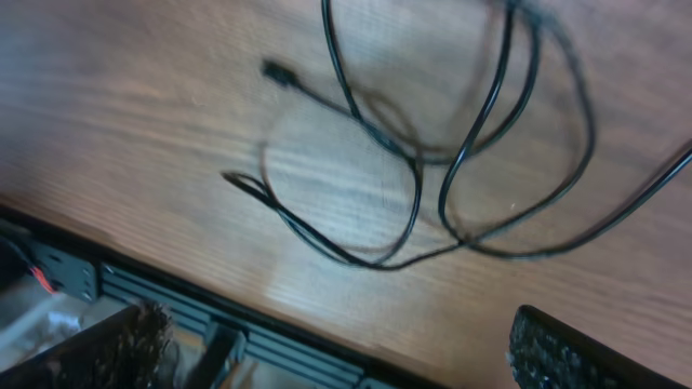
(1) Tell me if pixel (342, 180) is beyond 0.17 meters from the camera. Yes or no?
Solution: Yes.
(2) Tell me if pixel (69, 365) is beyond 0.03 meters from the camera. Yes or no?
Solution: Yes.
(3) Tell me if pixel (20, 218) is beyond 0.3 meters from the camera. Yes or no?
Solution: Yes.
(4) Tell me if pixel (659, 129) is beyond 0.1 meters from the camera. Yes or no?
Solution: Yes.
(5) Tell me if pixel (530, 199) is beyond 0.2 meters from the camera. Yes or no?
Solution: Yes.
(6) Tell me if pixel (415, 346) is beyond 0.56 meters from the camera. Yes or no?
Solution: No.
